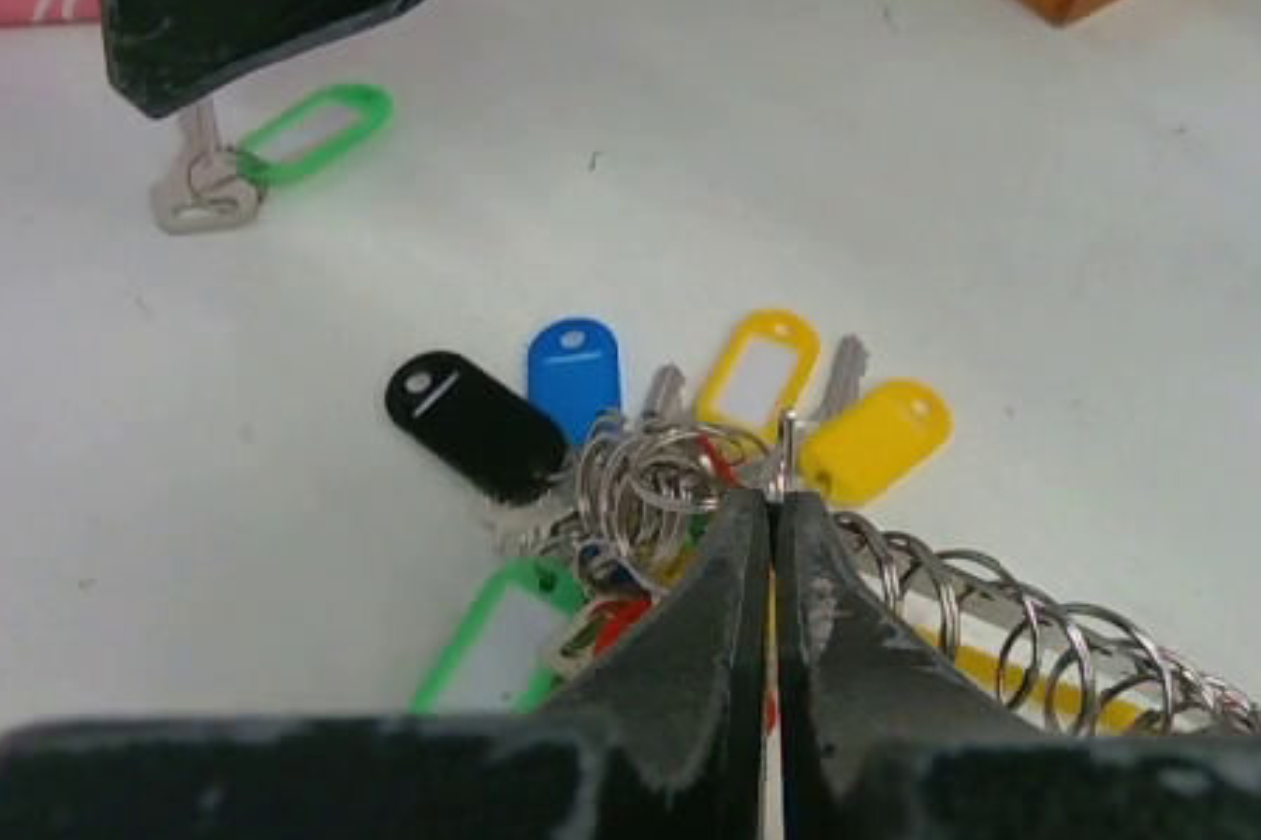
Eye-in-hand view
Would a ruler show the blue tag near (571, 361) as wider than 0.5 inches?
Yep
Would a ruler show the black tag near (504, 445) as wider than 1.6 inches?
Nope
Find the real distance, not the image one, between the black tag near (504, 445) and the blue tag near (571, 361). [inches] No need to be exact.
They're about 1 inch apart.
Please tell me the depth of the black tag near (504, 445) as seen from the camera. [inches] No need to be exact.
10 inches from the camera.
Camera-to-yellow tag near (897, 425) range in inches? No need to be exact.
Estimated at 11 inches.
